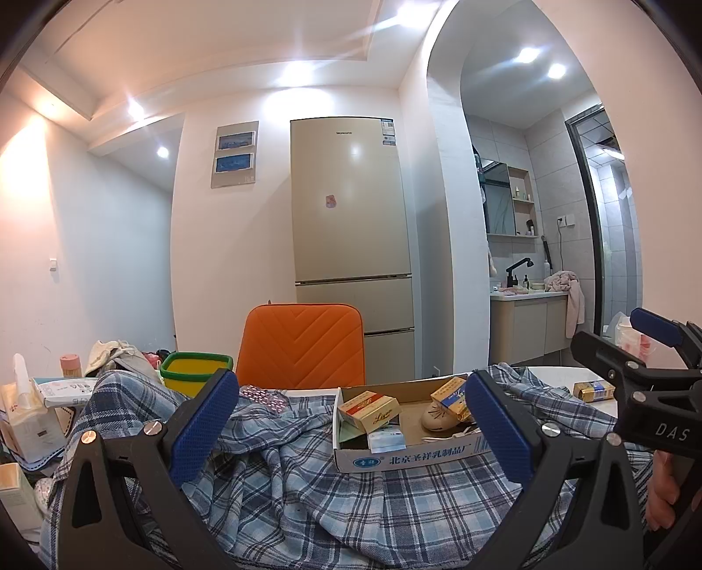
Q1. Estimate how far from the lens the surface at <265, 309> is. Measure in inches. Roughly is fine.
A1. 28 inches

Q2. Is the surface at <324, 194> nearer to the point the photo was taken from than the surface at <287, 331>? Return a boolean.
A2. false

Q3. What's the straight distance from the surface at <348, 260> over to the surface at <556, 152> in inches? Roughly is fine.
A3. 78 inches

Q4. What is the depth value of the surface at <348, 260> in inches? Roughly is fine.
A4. 46 inches

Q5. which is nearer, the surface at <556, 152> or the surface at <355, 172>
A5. the surface at <355, 172>

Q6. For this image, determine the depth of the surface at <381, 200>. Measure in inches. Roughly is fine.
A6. 46 inches

